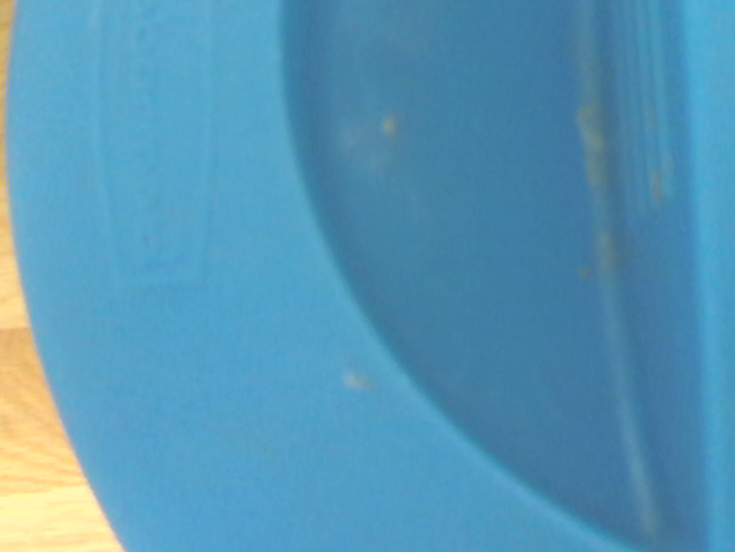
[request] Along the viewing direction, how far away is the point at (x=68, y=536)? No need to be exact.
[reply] About 0.34 meters
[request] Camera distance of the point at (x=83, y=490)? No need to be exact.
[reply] About 0.34 meters
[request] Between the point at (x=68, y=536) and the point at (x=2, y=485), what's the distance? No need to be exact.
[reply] About 0.03 meters
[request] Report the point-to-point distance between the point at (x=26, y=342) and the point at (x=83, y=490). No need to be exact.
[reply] About 0.05 meters
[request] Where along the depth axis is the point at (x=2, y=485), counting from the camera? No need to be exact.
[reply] About 0.34 meters
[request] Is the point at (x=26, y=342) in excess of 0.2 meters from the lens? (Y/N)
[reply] Y
